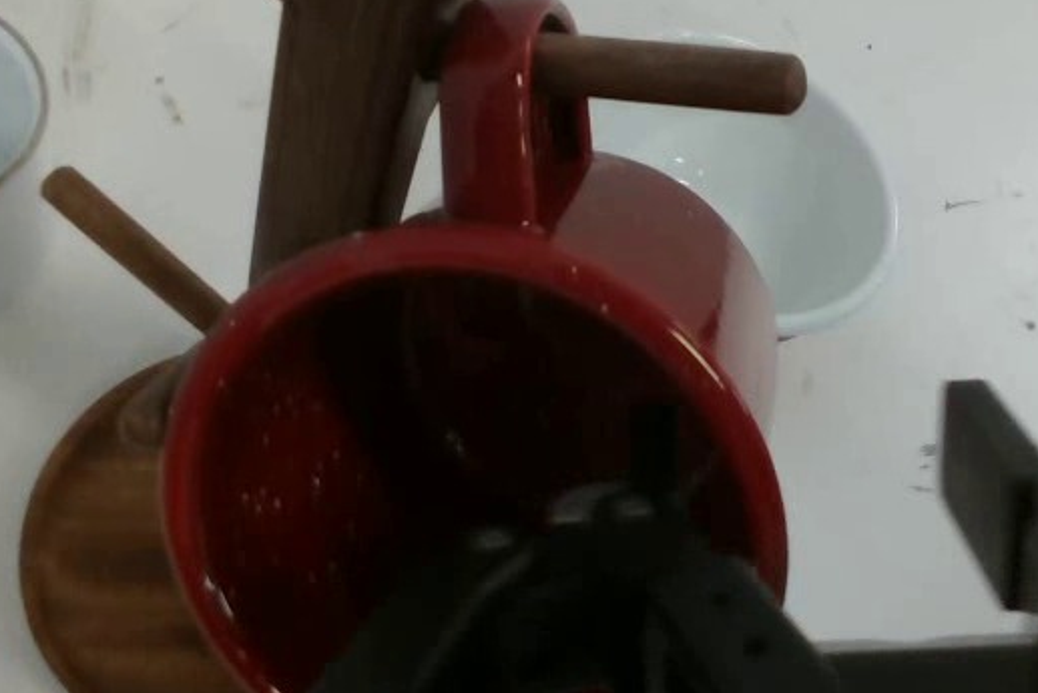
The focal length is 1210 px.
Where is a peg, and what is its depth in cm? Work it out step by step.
Location: (667, 73)
Edge pixels: (535, 61), (805, 86)
Size in the image = √((805 − 535)² + (86 − 61)²) = 271 px
Actual size ≈ 4.1 cm
Depth = focal length × actual size ÷ size in the image = 1210 × 4.1 ÷ 271 = 18.3 cm
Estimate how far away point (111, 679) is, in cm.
37.6
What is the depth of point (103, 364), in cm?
42.8
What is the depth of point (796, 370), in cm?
53.2
